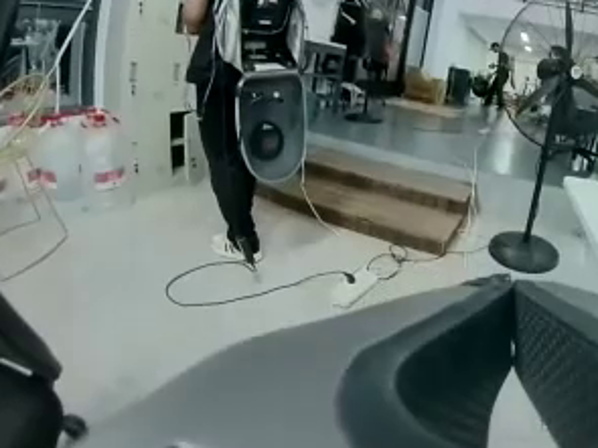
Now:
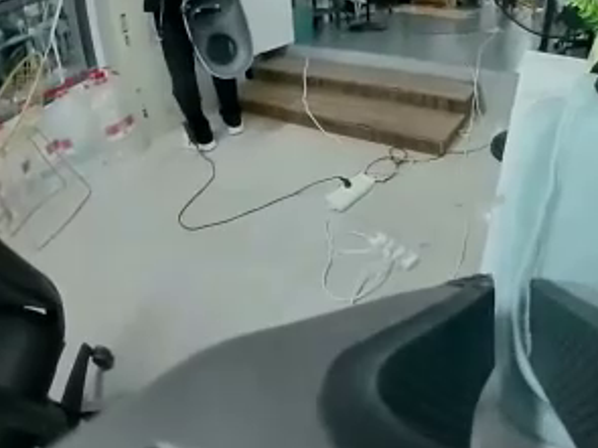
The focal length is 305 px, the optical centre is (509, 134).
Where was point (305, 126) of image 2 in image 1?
[301, 213]
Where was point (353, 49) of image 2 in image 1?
[352, 140]
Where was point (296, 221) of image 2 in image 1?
[298, 314]
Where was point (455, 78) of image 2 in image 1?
[453, 178]
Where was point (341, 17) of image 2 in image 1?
[338, 104]
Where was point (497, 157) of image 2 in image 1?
[497, 259]
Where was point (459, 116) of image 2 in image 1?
[457, 216]
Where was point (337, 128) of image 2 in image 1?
[335, 219]
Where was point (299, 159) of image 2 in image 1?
[296, 247]
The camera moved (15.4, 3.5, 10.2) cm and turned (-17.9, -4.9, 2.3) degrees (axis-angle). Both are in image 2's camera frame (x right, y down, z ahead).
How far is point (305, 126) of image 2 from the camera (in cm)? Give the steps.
In image 1: (301, 213)
Lens distortion: too large to triangulate
Depth by eye ≈ 163.9 cm
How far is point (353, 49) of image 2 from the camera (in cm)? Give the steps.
In image 1: (352, 140)
Lens distortion: too large to triangulate
Depth by eye ≈ 225.3 cm
